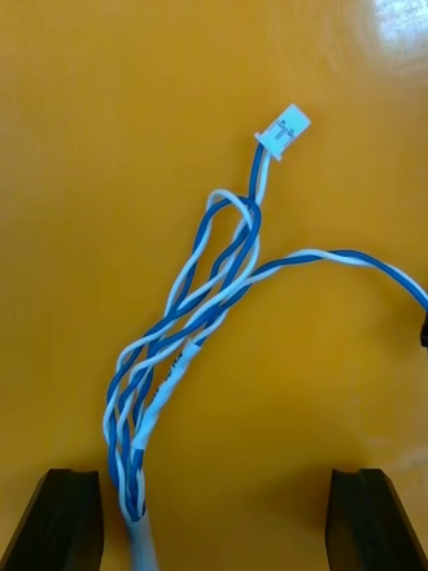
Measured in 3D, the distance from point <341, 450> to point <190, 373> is 3.5 centimetres.
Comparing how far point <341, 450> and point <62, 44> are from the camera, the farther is point <341, 450>.
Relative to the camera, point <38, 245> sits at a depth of 9.2 centimetres.
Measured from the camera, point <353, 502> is 9.4 centimetres away.
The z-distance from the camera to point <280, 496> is 10.8 centimetres.
